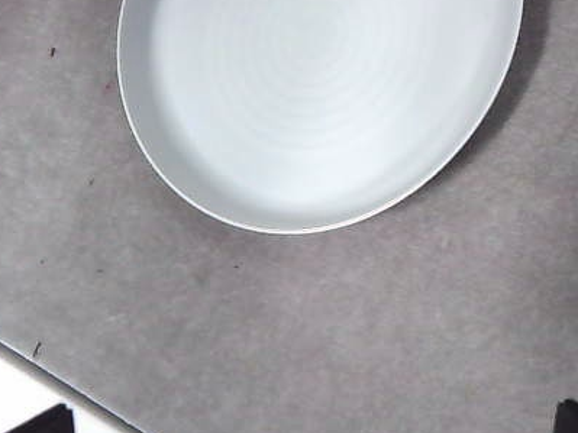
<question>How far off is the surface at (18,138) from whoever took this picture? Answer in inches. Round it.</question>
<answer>14in</answer>
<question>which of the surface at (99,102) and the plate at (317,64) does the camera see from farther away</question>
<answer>The surface at (99,102)</answer>
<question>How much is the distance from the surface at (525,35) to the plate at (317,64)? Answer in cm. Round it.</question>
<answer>9cm</answer>
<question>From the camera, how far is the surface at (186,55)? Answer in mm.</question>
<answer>325mm</answer>
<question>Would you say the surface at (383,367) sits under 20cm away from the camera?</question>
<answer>No</answer>
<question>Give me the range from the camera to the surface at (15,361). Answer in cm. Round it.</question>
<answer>35cm</answer>
